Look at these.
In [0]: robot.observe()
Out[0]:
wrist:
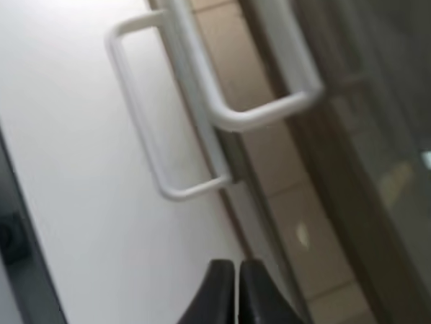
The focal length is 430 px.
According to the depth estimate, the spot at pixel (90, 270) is 34.8 cm from the camera.
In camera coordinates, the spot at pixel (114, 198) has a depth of 36.2 cm.
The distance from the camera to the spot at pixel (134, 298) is 34.5 cm.
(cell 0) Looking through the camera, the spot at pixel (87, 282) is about 34.5 cm away.
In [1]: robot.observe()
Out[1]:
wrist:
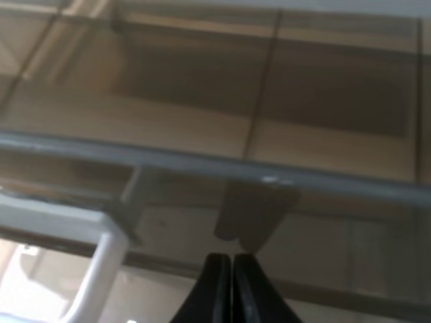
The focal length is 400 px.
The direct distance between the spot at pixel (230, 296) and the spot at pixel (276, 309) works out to 1.9 cm.
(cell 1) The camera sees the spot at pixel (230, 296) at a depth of 10.2 cm.
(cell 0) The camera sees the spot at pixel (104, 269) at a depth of 34.8 cm.
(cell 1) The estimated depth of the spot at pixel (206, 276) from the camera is 9.9 cm.
